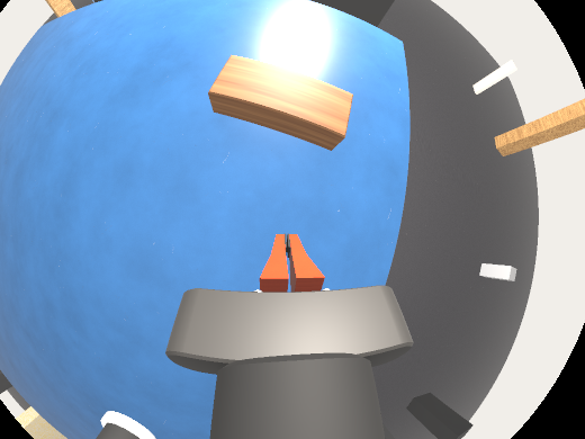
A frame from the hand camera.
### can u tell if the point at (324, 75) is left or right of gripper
Right!

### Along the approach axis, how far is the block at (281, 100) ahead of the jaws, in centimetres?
Something like 6cm.

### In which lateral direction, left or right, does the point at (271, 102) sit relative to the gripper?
Left, that's it.

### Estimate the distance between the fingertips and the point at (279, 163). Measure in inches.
The gap is 3in.

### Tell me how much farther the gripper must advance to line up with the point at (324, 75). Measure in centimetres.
Something like 13cm.

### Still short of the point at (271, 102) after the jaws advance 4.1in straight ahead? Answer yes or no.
no

